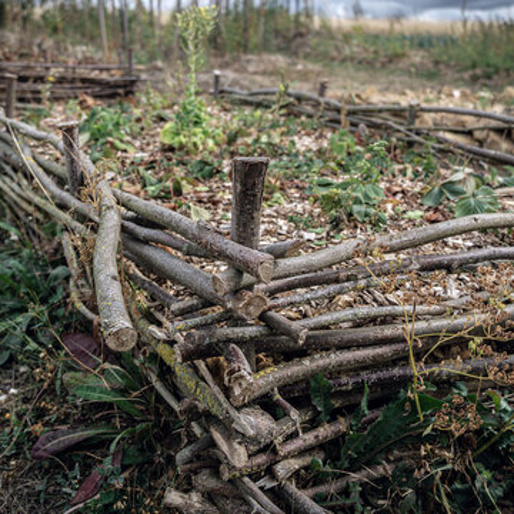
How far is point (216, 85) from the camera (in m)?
6.637
